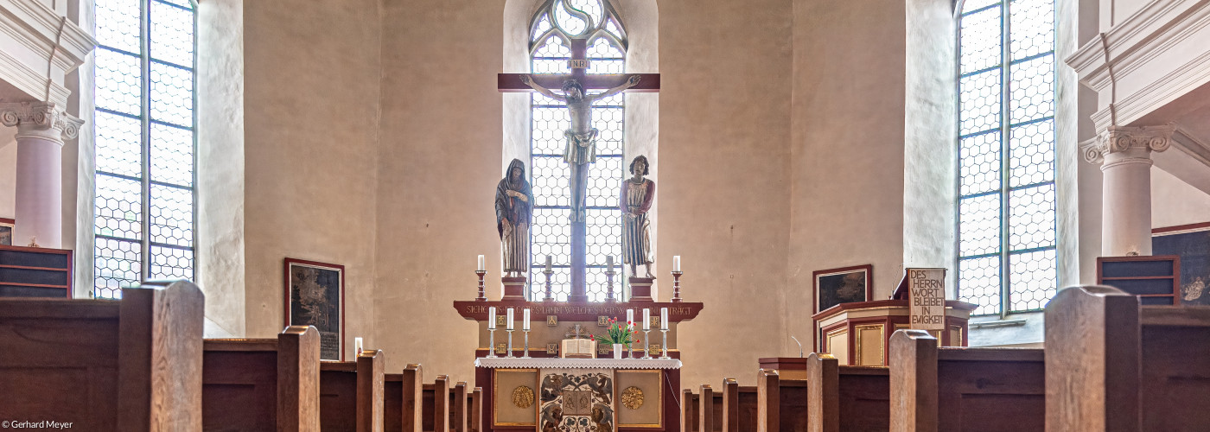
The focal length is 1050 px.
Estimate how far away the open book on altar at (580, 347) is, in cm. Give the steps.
Edge pixels: (560, 348), (596, 348)
Real size ~ 32.0 cm
Size in pixels = 596 - 560 = 36 px
Depth = focal length * real size / size in pixels = 1050 * 32.0 / 36 = 933.3 cm
